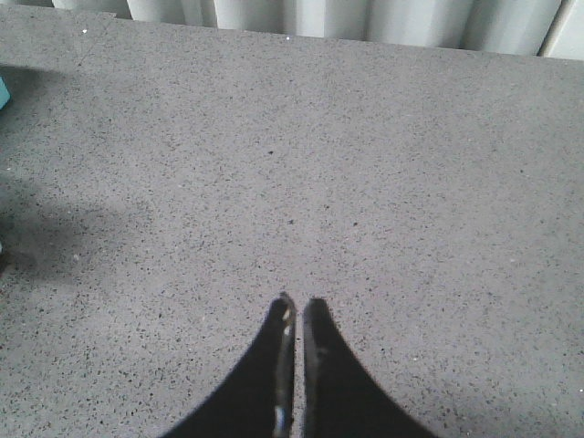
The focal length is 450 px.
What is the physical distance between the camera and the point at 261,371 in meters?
0.079

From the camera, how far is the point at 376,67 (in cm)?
55.3

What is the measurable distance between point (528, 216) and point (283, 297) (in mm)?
238

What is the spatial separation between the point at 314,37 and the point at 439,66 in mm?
165

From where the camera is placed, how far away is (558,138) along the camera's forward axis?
1.552 ft

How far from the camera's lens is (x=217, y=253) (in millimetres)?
397

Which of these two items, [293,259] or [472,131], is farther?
[472,131]

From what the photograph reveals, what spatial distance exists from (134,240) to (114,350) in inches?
3.97

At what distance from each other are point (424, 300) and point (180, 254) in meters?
0.213

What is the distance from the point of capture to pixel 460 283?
37.6 centimetres

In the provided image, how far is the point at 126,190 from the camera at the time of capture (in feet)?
1.452

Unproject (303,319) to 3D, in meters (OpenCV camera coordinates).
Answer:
(0.002, 0.024, 0.099)

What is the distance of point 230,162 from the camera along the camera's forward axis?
0.462 metres

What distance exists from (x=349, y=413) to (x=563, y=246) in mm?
399

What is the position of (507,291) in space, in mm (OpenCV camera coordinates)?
(175, 68, 371)

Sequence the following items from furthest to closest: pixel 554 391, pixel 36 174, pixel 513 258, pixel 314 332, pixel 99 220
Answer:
1. pixel 36 174
2. pixel 99 220
3. pixel 513 258
4. pixel 554 391
5. pixel 314 332

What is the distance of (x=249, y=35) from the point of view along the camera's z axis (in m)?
0.598

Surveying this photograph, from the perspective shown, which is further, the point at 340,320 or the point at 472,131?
the point at 472,131

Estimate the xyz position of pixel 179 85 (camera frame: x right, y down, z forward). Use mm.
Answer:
(-139, -149, 539)

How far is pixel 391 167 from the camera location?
0.455m

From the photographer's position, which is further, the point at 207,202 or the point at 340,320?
the point at 207,202

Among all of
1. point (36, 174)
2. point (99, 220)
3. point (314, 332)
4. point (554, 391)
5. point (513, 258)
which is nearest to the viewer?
point (314, 332)

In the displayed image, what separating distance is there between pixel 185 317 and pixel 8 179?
24.8 cm
